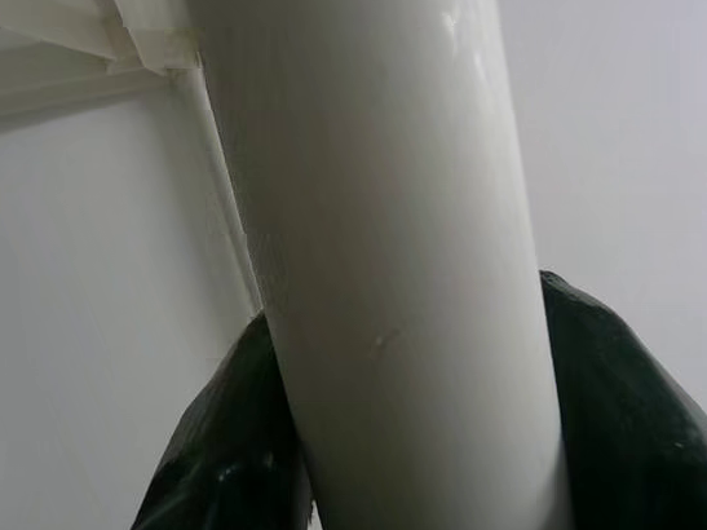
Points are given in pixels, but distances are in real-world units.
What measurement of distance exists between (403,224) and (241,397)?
0.097 feet

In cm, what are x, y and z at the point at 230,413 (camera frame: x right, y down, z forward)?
(-1.5, 1.8, 6.4)

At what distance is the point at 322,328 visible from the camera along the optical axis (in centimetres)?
6.1

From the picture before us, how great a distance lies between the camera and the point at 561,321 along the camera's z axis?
0.229 feet

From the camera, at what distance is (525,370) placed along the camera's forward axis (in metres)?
0.06

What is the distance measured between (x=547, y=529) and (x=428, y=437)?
0.062 ft

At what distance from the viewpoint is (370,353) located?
59 millimetres

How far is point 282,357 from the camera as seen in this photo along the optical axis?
66 mm

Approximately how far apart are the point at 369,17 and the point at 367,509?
0.06 metres

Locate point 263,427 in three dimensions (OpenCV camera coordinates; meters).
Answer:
(-0.011, 0.019, 0.063)

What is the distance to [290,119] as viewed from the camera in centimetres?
5.7

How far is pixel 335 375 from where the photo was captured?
62mm

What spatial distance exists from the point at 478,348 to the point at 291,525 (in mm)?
31

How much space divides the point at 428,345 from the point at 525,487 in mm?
21

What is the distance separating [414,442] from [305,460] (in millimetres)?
16

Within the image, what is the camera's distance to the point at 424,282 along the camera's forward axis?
0.189 ft

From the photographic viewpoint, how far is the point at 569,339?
0.07 meters

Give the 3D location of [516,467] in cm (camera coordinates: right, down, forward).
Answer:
(1.9, 2.4, 6.1)
